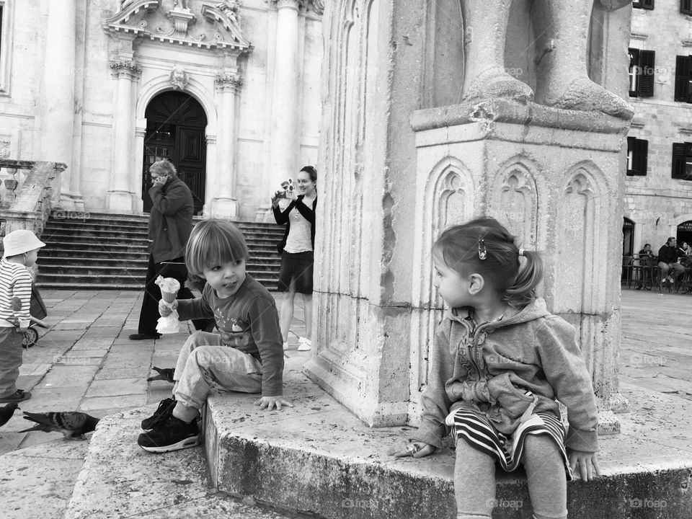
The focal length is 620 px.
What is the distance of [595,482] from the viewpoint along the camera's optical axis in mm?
1872

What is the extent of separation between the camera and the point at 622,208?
2555mm

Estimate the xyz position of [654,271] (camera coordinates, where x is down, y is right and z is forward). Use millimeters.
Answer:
(374, 9703, 19406)

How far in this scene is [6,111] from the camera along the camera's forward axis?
15.4 metres

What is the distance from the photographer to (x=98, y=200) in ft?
52.5

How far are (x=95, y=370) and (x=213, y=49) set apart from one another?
13.9 m

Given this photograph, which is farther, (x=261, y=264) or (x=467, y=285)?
(x=261, y=264)

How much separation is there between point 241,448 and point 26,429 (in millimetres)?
1344

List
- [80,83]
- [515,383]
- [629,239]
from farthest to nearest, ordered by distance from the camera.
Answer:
[629,239] → [80,83] → [515,383]

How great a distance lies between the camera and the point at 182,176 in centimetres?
1697

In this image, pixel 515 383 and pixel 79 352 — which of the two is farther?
pixel 79 352

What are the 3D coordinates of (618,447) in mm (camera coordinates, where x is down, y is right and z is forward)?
(657, 952, 2160)

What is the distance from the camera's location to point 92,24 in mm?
15805

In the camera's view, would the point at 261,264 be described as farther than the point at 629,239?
No

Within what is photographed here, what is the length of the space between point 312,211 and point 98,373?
6.83ft

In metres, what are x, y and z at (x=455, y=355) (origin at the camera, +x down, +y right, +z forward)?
(0.30, 0.34, 1.94)

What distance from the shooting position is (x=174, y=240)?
5.86 metres

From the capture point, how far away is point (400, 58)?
7.88 feet

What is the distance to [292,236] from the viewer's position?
5.29 meters

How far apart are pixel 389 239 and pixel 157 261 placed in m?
4.00

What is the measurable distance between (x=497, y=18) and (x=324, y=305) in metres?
1.55

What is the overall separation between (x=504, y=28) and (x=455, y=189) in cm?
67

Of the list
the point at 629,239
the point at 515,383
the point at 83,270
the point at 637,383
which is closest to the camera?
the point at 515,383
